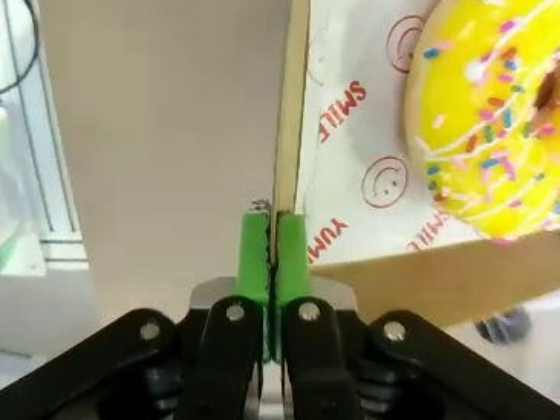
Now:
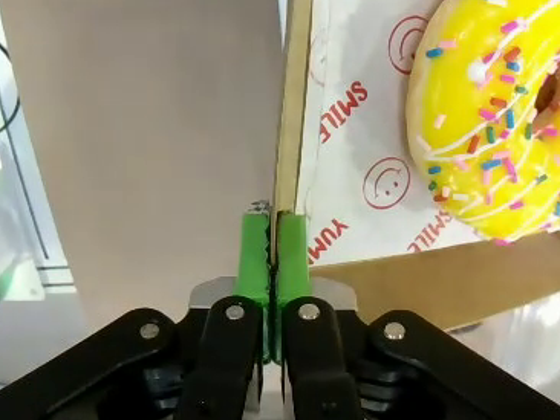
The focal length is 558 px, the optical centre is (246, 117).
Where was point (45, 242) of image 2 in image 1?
[51, 213]
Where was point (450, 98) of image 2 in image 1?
moved
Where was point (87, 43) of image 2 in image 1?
out of view
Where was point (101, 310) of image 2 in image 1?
[117, 298]
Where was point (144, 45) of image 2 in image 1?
[202, 1]
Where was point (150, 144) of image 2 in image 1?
[196, 117]
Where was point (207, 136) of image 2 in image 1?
[264, 113]
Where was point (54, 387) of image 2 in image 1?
on the gripper
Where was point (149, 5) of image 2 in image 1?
out of view
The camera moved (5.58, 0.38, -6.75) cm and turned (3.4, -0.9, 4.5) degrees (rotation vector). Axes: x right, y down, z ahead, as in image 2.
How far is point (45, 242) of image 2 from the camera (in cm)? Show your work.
In image 1: (51, 213)
Lens distortion: too large to triangulate
Estimated depth ≈ 70.9 cm
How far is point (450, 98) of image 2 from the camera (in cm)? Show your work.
In image 1: it moved, so can't triangulate
Estimated depth ≈ 14.5 cm
